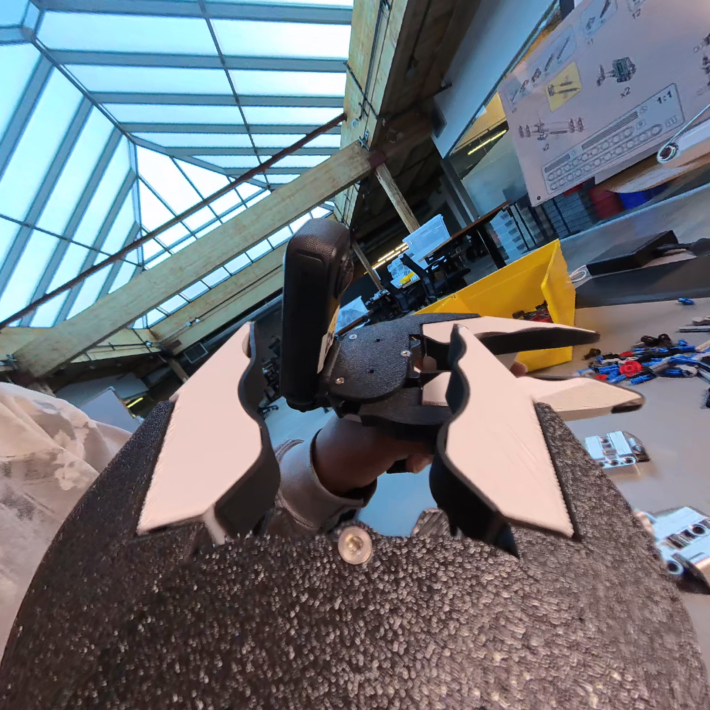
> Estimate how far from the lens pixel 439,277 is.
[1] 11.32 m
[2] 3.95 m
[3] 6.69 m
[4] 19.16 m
2
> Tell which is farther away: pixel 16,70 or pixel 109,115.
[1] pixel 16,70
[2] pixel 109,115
2
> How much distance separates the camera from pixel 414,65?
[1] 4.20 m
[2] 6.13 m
1
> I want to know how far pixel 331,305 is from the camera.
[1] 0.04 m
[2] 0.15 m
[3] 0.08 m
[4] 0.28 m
2
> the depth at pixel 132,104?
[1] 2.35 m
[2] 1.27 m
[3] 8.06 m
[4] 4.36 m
4
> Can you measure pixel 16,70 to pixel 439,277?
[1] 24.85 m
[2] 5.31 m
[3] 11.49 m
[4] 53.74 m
2
